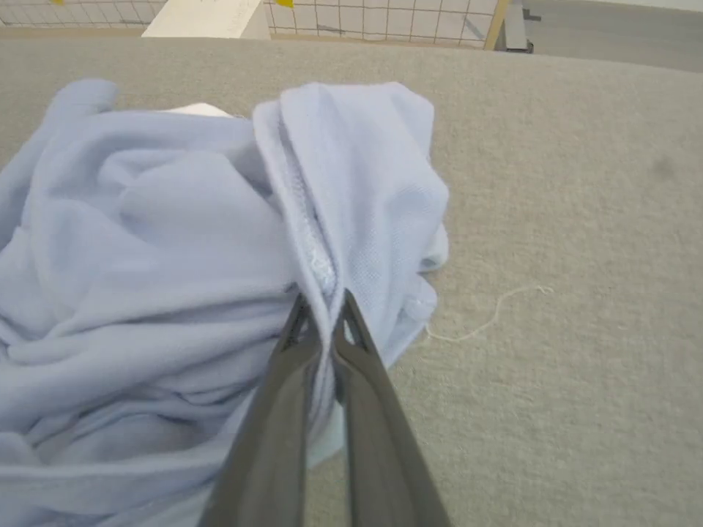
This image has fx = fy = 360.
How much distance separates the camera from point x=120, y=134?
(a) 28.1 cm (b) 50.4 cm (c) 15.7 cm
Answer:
c
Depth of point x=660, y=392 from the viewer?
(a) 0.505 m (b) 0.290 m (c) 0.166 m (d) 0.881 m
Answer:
c
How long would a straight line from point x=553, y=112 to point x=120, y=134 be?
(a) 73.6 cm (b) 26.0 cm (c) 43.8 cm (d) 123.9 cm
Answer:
b
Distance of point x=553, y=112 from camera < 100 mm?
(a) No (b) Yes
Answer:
a
